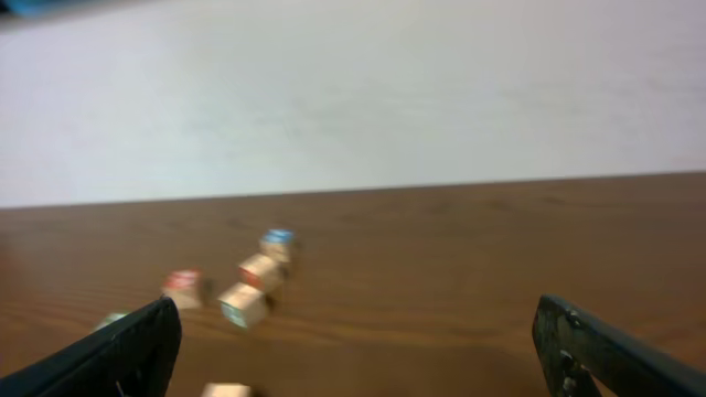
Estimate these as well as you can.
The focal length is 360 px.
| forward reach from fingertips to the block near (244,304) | 20.7 cm |
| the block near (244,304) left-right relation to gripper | left |
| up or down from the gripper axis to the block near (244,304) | down |
